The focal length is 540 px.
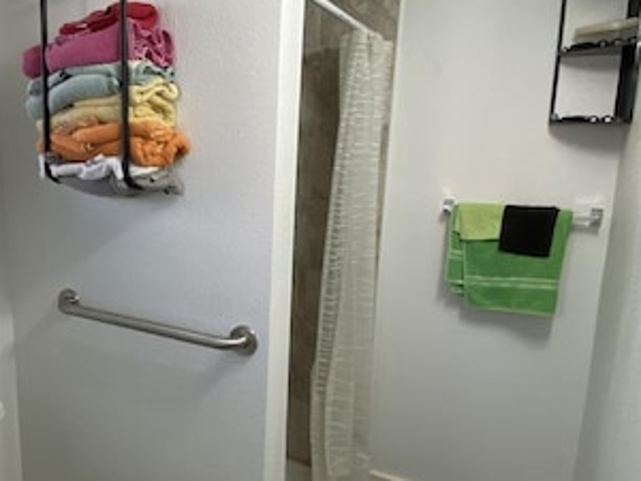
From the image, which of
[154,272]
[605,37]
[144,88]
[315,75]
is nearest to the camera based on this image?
[144,88]

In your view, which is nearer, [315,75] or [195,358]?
[195,358]

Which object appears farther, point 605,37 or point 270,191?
point 605,37

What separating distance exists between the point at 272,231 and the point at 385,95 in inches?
39.2

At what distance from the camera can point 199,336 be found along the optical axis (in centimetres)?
135

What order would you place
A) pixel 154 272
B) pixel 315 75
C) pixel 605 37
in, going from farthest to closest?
pixel 315 75 → pixel 605 37 → pixel 154 272

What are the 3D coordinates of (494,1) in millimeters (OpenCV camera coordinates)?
(565, -814, 1981)

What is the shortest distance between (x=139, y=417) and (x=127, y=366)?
154mm

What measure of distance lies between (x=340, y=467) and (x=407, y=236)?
893 millimetres

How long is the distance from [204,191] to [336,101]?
0.99 metres

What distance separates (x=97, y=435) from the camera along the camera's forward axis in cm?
158

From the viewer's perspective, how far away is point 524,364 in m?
2.10

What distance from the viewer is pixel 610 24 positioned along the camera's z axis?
1764 mm

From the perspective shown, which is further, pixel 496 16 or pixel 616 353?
pixel 496 16

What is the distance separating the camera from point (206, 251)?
1.35m

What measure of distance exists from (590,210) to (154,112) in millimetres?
1476

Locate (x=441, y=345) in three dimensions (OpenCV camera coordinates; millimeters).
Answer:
(435, 404, 2183)

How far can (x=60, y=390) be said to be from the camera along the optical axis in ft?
5.29

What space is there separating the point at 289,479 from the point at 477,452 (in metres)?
0.79

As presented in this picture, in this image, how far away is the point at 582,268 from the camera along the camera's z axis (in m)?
2.01

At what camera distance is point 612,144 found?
6.35 ft

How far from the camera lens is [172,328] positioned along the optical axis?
4.54 ft

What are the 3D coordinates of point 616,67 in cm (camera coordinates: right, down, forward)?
(90, -54, 188)
